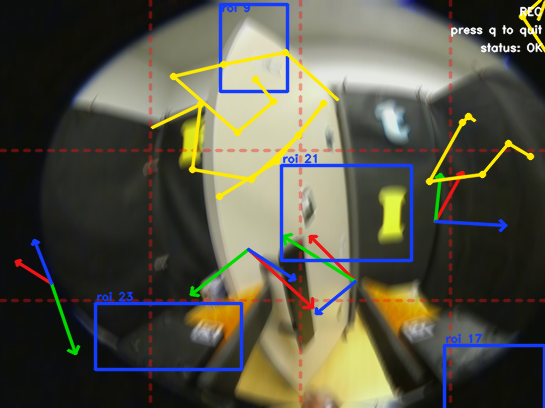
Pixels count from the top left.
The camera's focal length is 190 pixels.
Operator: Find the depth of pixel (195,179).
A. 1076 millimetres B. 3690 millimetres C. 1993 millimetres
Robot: A
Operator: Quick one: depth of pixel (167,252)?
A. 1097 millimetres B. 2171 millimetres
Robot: A
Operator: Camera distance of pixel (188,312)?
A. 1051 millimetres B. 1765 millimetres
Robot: A
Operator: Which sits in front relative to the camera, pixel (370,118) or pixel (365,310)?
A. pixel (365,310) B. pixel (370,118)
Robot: A
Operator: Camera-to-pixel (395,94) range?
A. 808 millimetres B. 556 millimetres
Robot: A
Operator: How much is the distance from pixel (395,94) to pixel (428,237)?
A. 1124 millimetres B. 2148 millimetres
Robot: A
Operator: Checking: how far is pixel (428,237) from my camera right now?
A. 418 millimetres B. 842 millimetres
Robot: B
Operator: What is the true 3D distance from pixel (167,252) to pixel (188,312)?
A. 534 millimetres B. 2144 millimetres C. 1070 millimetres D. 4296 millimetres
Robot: A
